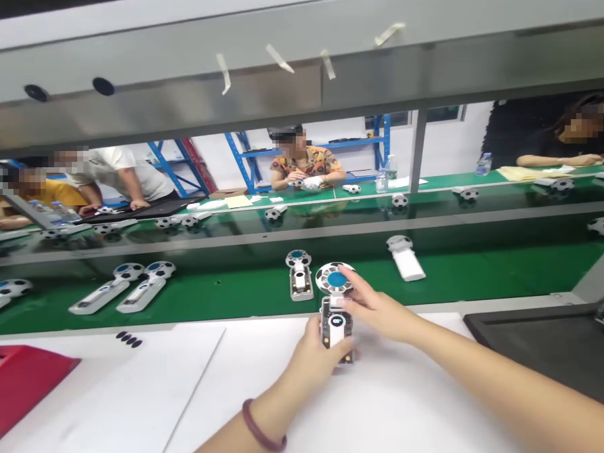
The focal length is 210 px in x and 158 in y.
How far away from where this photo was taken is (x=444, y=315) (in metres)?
0.332

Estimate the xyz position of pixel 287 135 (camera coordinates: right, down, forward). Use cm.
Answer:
(-7.8, -68.3, 125.1)

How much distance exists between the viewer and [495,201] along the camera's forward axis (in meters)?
1.411

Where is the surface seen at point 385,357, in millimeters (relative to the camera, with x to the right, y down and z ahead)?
(123, 257, 295)

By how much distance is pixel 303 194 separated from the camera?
1.365m

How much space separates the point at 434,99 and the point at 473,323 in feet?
3.272

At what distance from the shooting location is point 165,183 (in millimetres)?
2022

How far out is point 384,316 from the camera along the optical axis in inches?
9.66

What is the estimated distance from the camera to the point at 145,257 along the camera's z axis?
6.636 ft

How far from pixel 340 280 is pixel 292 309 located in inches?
15.94

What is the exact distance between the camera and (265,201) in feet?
4.352

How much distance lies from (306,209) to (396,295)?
95.1cm

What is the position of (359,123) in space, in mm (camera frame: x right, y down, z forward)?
(812, -1901, 2941)

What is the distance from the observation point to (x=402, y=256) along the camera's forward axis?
47.0 centimetres

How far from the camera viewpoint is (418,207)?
108.5cm
